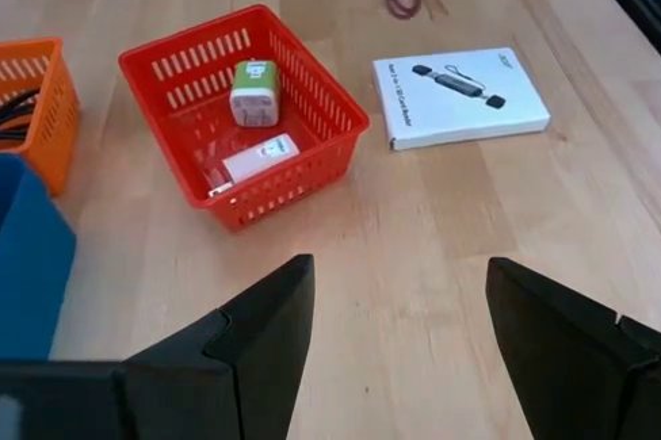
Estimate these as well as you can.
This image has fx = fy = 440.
* **the box at (458, 95) width estimate:** 0.117 m.
* **depth reading for the box at (458, 95):** 0.332 m.
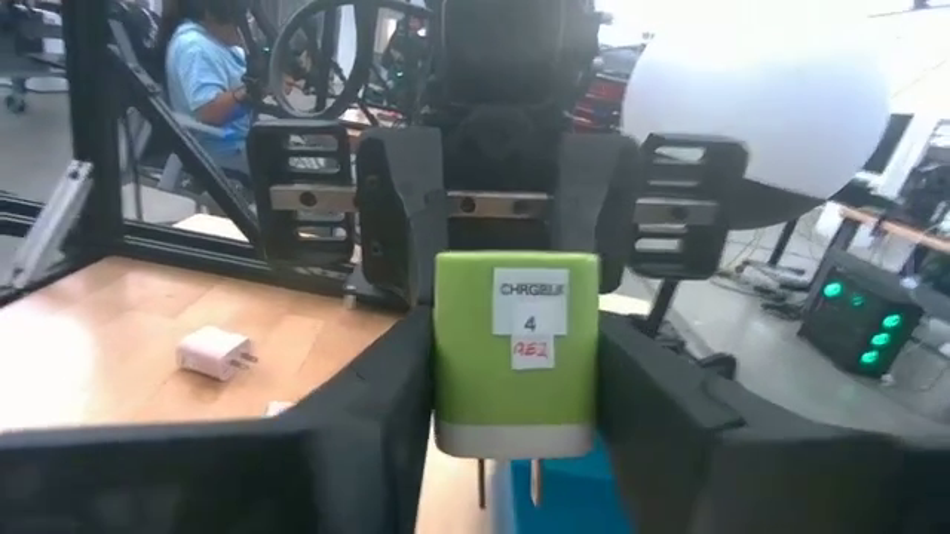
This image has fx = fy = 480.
* **the green charger block width estimate:** 0.030 m.
* **depth reading for the green charger block:** 0.091 m.
